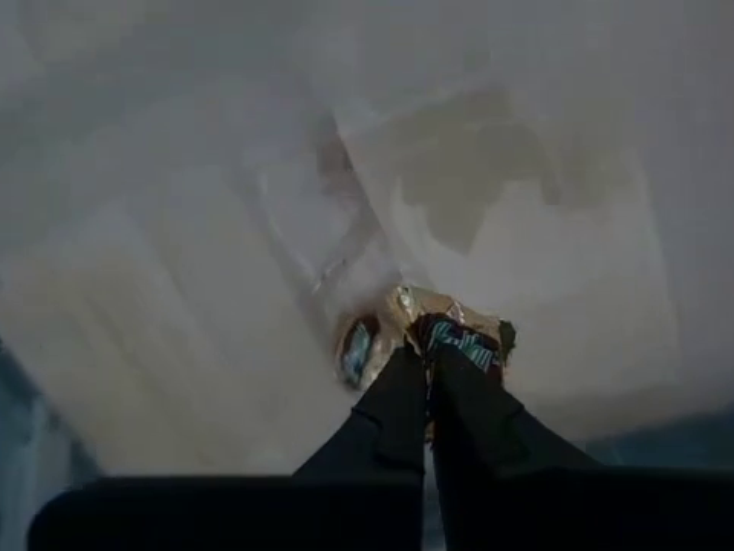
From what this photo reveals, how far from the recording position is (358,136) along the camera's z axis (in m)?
0.178

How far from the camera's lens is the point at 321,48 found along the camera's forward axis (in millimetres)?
168

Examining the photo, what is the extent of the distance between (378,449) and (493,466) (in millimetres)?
14

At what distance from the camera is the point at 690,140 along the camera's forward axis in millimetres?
162

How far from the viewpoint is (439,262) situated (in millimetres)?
191

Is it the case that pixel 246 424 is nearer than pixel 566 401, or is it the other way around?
pixel 566 401

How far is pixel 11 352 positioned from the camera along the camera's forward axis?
242mm

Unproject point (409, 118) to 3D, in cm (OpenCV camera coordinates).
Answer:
(1.5, -5.4, 17.3)

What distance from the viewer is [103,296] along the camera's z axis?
0.221 m

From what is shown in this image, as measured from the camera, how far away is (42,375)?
245mm

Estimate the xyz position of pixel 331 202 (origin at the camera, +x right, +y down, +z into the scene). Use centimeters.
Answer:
(-1.4, -2.7, 18.9)

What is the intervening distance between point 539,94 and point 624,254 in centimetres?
6.6

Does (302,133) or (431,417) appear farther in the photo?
(302,133)

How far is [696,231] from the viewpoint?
0.567ft

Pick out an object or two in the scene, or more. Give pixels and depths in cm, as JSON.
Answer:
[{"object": "gold candy", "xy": [454, 340], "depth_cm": 10.6}]

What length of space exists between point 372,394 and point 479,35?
0.130m

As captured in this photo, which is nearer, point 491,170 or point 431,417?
point 431,417

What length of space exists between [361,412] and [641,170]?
145 mm
